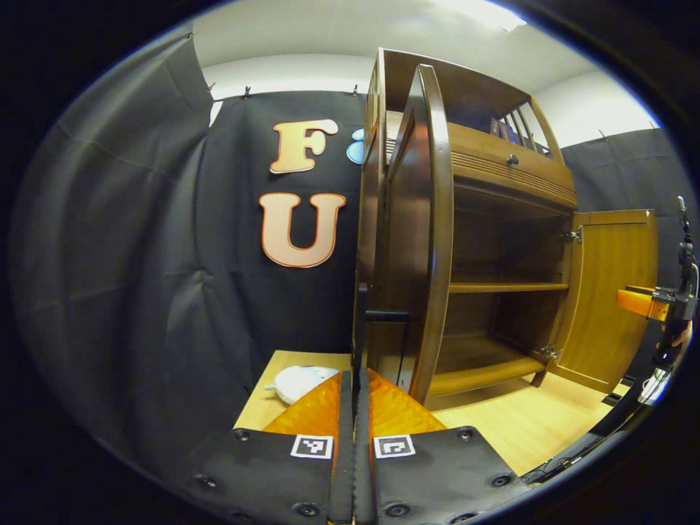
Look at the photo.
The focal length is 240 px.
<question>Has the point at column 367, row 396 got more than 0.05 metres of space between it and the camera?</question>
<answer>yep</answer>
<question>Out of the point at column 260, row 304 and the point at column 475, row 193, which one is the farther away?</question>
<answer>point at column 260, row 304</answer>
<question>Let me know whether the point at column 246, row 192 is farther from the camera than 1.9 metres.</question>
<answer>nope</answer>
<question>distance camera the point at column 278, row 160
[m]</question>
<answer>0.826</answer>
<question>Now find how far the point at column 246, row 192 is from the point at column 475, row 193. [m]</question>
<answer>0.809</answer>
